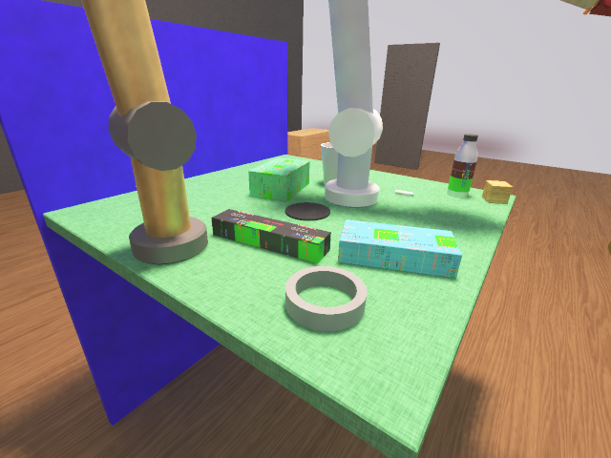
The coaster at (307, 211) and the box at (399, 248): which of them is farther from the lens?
the coaster
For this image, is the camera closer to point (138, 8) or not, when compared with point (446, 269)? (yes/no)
yes
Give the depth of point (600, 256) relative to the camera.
1905 mm
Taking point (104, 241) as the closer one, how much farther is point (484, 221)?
117 mm
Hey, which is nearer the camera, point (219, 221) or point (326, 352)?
point (326, 352)
